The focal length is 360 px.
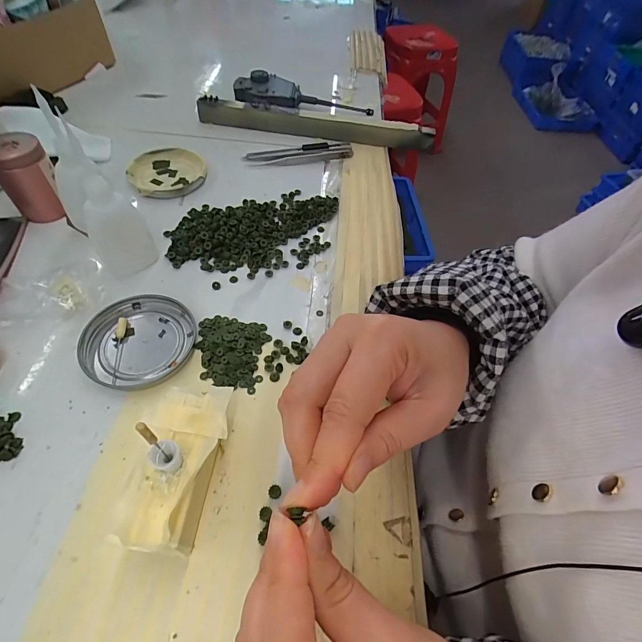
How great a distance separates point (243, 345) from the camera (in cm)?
27.2

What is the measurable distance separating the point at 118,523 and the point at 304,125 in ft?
1.469

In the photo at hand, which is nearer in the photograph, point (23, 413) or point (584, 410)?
point (584, 410)

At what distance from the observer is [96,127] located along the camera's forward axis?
444mm

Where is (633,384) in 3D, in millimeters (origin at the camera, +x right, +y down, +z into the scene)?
(154, 31, 178)

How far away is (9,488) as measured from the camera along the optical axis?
0.213 meters

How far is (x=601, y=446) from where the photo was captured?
18.0cm

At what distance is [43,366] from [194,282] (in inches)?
4.81

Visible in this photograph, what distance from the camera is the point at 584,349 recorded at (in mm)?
207

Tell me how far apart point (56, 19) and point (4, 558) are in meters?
0.616

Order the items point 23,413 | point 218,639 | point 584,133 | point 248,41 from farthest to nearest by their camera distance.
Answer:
point 584,133
point 248,41
point 23,413
point 218,639

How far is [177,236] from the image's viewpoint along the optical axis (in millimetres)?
339

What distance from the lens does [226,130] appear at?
46.5 cm

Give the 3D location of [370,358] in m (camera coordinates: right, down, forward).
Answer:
(0.021, 0.016, 0.156)

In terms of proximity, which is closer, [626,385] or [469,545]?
[626,385]

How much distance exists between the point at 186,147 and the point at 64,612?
0.422m

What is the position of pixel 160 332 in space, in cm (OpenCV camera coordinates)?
(-12.4, 0.9, 28.1)

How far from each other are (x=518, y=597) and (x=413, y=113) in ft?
4.793

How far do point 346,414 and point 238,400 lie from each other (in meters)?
0.127

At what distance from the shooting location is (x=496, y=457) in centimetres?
23.5

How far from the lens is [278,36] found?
2.293 feet

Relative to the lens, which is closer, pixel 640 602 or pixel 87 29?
pixel 640 602

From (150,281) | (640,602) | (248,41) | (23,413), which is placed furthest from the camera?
(248,41)
